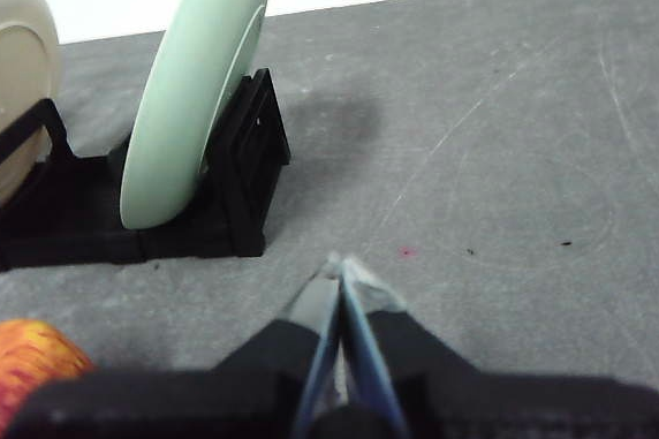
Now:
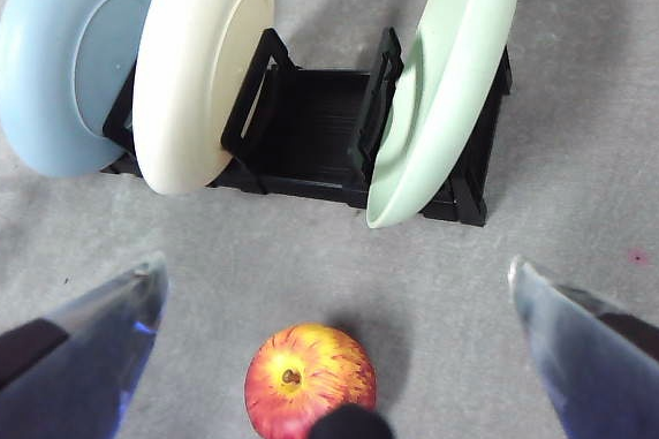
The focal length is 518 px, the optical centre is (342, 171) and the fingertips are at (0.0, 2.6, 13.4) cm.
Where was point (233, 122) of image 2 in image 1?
out of view
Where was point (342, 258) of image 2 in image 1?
[92, 313]
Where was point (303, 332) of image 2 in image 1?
[3, 323]
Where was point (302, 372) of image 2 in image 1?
out of view
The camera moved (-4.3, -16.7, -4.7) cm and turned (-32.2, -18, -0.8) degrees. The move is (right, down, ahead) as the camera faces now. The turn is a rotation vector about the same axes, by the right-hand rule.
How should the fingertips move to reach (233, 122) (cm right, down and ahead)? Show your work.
In image 1: out of view, so can't triangulate
Estimated depth ≈ 37.1 cm
Right of the camera = (x - centre x) × depth / focal length = (233 - 342) × 37.1 / 518 = -7.8 cm
Down from the camera = (y - centre y) × depth / focal length = (122 - 171) × 37.1 / 518 = -3.5 cm
From the fingertips = (right, down, depth) - fingertips = (-7.8, -3.5, 37.1) - (0.0, 2.6, 13.4) = (-7.8, -6.1, 23.7) cm
Is that point where the fingertips would close? no
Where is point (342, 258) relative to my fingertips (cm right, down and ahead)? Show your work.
In image 1: (92, 313)
Lens distortion: small
Without the rotation = (92, 313) rotated by (32.2, 18, 0.8) degrees = (274, 10)
Shift in y = 10 - 258 = -248 px
Pixels from centre = 10 - 171 = -161 px
Depth = (focal length × move down - pixels from centre × move ahead) / shift = (518 × (-16.7) - (-161) × (-4.7)) / (-248) = (-8650.6 - 756.7) / (-248) = -9407.3 / (-248) = 37.9 cm
Right of the camera = (x - centre x) × depth / focal length = (342 - 342) × 37.9 / 518 = 0.0 cm
Down from the camera = (y - centre y) × depth / focal length = (258 - 171) × 37.9 / 518 = 6.4 cm
From the fingertips = (right, down, depth) - fingertips = (0.0, 6.4, 37.9) - (0.0, 2.6, 13.4) = (0.0, 3.8, 24.5) cm
Is that point where the fingertips would close? no
